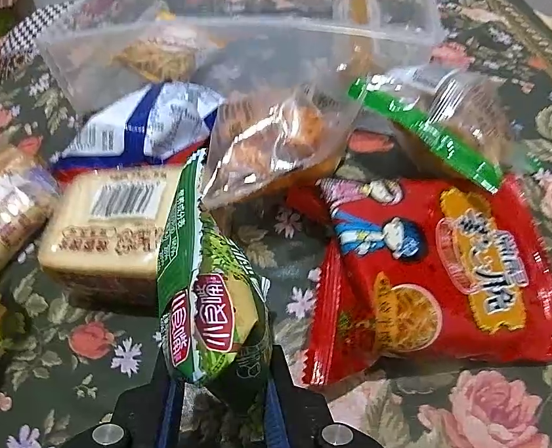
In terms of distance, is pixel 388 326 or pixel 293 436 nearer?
pixel 293 436

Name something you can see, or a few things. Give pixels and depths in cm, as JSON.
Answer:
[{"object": "red packet", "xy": [438, 272], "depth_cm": 13.9}, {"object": "green pea packet", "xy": [209, 285], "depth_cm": 9.0}]

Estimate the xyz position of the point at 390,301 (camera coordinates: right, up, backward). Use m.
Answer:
(0.039, -0.025, -0.129)

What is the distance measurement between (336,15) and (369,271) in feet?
0.910

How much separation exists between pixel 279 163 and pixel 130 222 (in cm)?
6.3

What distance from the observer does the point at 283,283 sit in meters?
0.171

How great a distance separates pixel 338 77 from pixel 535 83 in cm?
17.9

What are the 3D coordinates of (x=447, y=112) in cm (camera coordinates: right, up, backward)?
(7.8, 5.1, -16.6)

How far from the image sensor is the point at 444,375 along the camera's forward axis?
0.142 m

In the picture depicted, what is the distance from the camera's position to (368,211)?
5.96 inches

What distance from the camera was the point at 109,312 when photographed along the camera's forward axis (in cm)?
16.8

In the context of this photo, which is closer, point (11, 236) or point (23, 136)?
point (11, 236)

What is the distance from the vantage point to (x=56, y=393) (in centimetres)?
14.1

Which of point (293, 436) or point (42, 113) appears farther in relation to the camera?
point (42, 113)

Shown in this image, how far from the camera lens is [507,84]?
0.838ft

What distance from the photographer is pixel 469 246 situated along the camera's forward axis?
14.9 cm

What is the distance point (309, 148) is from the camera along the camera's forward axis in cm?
15.7

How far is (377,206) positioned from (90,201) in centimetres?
12.1
